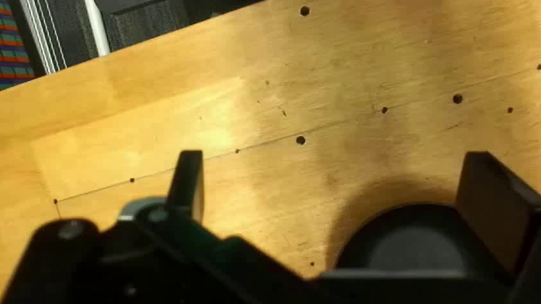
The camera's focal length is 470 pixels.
How far is pixel column 99, row 83 away from the bowl at column 414, row 243? Answer: 392 mm
the bowl at column 414, row 243 or pixel column 71, row 212 nearer to camera Answer: the bowl at column 414, row 243
If I'm looking through this camera, how far away is pixel column 99, row 83? Answer: 547 mm
Could you estimate how far pixel column 298, row 167 is from the camera? Answer: 516 mm
Work out how far pixel column 312, row 124 is from the camera's viewpoint. Answer: 511 mm
Could you estimate how far pixel column 74, row 55 is from the camera? Answer: 1258 mm
